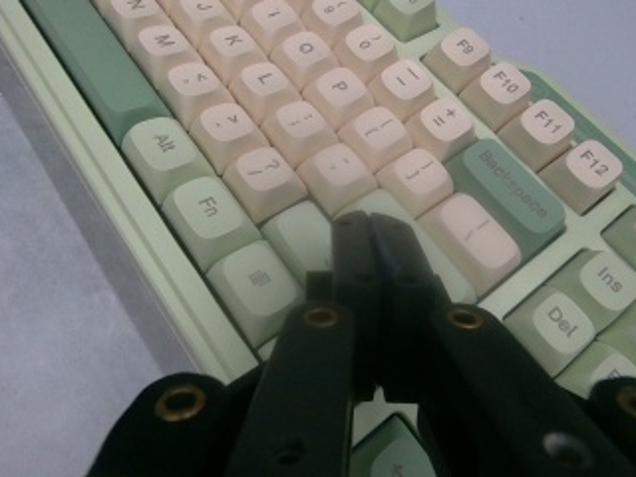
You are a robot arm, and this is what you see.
Which has the lower depth value, point (4,138) or point (446,340)? Answer: point (446,340)
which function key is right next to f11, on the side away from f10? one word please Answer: f12
Range to point (241,197), in m? Round it. Answer: approximately 0.12 meters
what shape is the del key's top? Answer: a square with rounded corners
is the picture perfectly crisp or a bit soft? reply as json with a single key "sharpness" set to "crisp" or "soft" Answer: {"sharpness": "soft"}
Which of the Backspace key @ (511,195) and point (543,86) is the camera farther from? Answer: point (543,86)
